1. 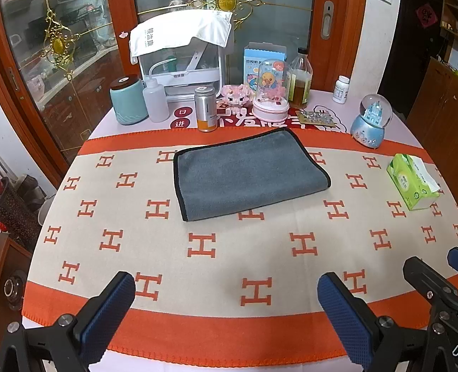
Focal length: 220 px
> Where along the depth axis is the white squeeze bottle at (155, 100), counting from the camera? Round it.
0.55m
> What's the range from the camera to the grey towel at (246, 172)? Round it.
0.44m
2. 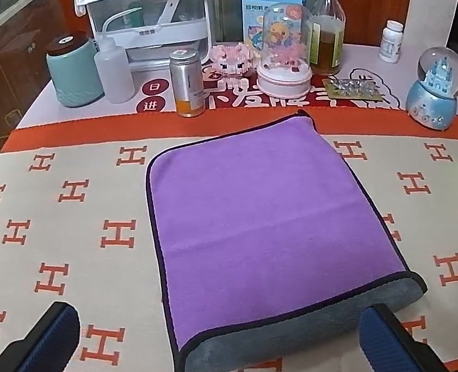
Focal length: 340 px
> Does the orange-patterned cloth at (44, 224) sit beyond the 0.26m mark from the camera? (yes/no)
yes
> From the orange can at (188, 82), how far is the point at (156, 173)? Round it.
0.16m
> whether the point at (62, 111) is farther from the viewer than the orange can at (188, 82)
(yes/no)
yes
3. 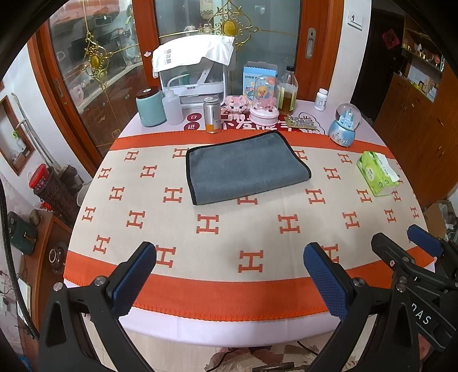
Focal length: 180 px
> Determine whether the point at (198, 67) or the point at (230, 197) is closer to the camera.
the point at (230, 197)
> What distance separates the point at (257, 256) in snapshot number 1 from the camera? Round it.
0.34m
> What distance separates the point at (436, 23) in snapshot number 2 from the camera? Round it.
0.71m
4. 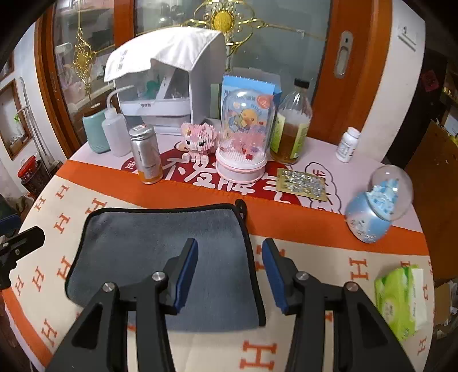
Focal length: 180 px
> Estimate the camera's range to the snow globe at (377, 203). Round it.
0.22m
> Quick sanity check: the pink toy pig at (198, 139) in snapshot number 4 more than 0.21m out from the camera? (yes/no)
yes
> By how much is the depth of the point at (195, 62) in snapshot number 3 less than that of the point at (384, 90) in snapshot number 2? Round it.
0.17m
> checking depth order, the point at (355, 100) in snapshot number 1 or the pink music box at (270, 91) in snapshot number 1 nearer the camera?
the pink music box at (270, 91) in snapshot number 1
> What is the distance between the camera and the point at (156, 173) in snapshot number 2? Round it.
0.48m
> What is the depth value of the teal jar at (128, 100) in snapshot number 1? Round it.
0.54m
